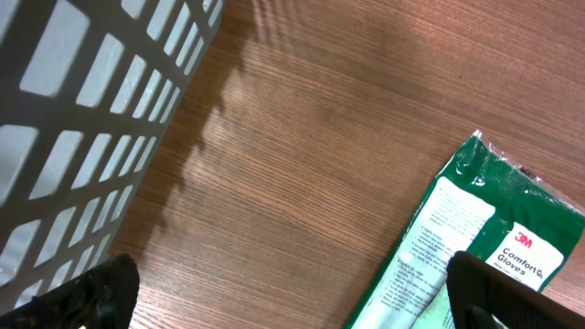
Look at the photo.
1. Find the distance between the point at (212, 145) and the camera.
Roughly 9.8 in.
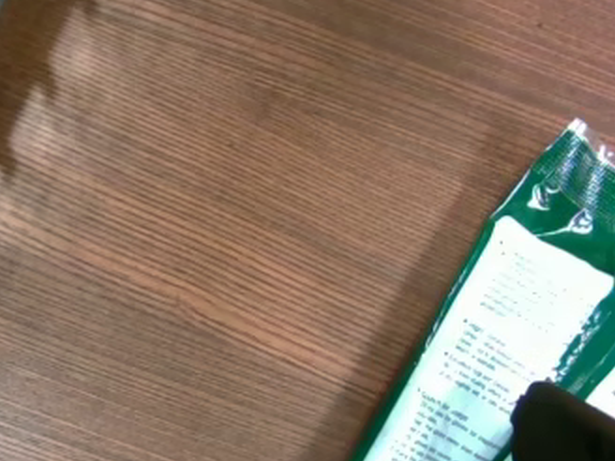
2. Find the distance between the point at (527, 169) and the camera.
Roughly 10.9 in.
